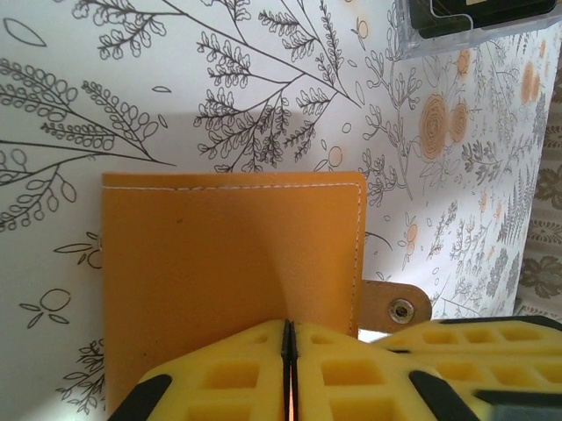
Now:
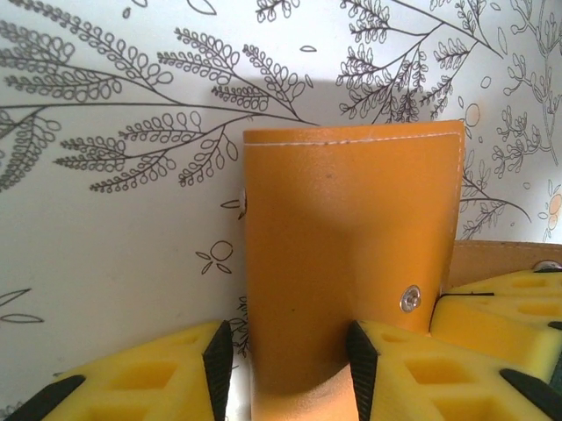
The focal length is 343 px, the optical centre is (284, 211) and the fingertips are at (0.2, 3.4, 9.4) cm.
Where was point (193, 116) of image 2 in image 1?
[16, 154]
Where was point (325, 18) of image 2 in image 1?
[180, 61]
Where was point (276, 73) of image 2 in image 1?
[123, 112]
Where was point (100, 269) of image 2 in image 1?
out of view
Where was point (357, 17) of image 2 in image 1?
[216, 62]
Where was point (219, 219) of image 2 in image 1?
[52, 266]
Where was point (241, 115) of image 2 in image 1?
[81, 154]
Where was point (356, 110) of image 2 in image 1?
[217, 150]
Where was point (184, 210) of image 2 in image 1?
[4, 257]
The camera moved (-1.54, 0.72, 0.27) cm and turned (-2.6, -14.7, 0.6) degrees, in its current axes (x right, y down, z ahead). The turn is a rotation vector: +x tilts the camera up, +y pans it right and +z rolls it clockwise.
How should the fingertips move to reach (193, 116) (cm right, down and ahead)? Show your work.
In image 1: (16, 154)
Lens distortion: small
Without the rotation = (16, 154) rotated by (2.6, 14.7, -0.6) degrees = (134, 149)
Shift in x = 134 - 193 = -59 px
Pixels from centre = 134 - 284 = -150 px
Depth = (focal length * move right - pixels from centre * move ahead) / shift = (343 * (-1.54) - (-150) * 0.27) / (-59) = (-528.22 - (-40.5)) / (-59) = -487.72 / (-59) = 8.3 cm
Right of the camera = (x - centre x) * depth / focal length = (193 - 284) * 8.3 / 343 = -2.2 cm
Down from the camera = (y - centre y) * depth / focal length = (116 - 211) * 8.3 / 343 = -2.3 cm
From the fingertips = (right, down, depth) - fingertips = (-2.2, -2.3, 8.3) - (0.2, 3.4, 9.4) = (-2.4, -5.7, -1.1) cm
Is that point where the fingertips would close? no
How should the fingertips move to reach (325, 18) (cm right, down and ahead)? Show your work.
In image 1: (180, 61)
Lens distortion: small
Without the rotation = (180, 61) rotated by (2.6, 14.7, -0.6) degrees = (268, 50)
Shift in x = 268 - 325 = -57 px
Pixels from centre = 268 - 284 = -16 px
Depth = (focal length * move right - pixels from centre * move ahead) / shift = (343 * (-1.54) - (-16) * 0.27) / (-57) = (-528.22 - (-4.32)) / (-57) = -523.9 / (-57) = 9.2 cm
Right of the camera = (x - centre x) * depth / focal length = (325 - 284) * 9.2 / 343 = 1.1 cm
Down from the camera = (y - centre y) * depth / focal length = (18 - 211) * 9.2 / 343 = -5.2 cm
From the fingertips = (right, down, depth) - fingertips = (1.1, -5.2, 9.2) - (0.2, 3.4, 9.4) = (0.9, -8.6, -0.2) cm
Is that point where the fingertips would close? no
